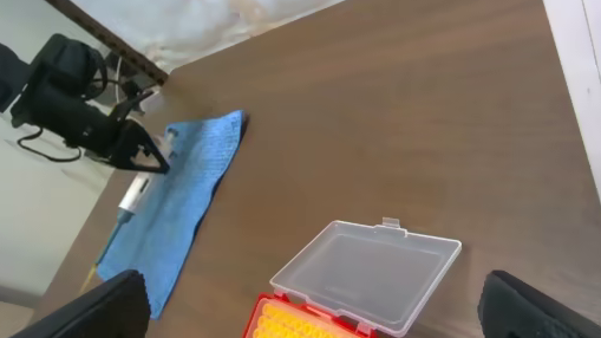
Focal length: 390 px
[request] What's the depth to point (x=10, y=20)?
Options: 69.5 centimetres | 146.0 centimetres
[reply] 146.0 centimetres
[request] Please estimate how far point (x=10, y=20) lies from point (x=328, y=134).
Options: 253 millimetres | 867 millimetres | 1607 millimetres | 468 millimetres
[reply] 1607 millimetres
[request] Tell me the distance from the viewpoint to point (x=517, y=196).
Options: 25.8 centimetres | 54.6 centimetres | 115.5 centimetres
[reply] 25.8 centimetres
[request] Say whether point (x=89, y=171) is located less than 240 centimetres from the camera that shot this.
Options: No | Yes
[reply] Yes
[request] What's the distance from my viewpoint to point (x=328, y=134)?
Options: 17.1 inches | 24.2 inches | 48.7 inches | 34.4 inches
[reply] 17.1 inches
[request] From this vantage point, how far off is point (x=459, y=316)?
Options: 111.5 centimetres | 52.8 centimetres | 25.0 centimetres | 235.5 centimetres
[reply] 25.0 centimetres
